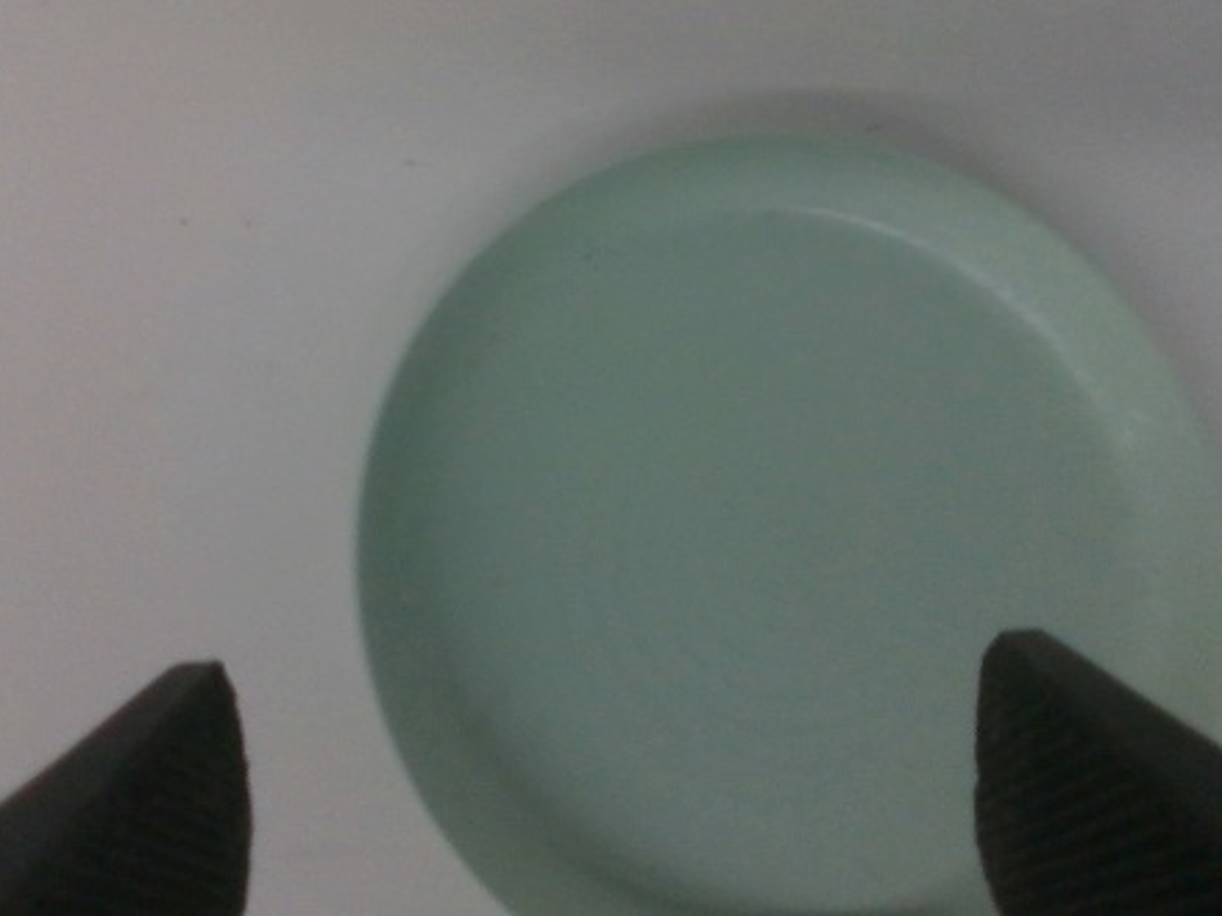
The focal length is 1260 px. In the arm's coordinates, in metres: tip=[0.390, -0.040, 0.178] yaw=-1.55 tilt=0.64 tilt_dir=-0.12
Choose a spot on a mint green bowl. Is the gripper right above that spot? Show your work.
Mint green bowl: pixel (791, 444)
Going straight down, the gripper lands at: (550, 739)
Offset right in the image ≈ 0.055 m
Offset up in the image ≈ 0.061 m
Image right, in the arm's axes = (cos(yaw), sin(yaw)) = (cos(-1.55), sin(-1.55)) = (0.021, -1.000)
Image up, in the arm's axes = (-sin(yaw), cos(yaw)) = (1.000, 0.021)
Move = offset right × image right + offset up × image up = 0.055 × (0.021, -1.000) + 0.061 × (1.000, 0.021) = (0.062, -0.054) m
Goal = tip + move = (0.390, -0.040) + (0.062, -0.054) = (0.452, -0.094) m
Distance to move = √(0.062² + (-0.054)²) = 0.082 m
Lined up (within 0.02 m)? 0.082 ≥ 0.02, so no
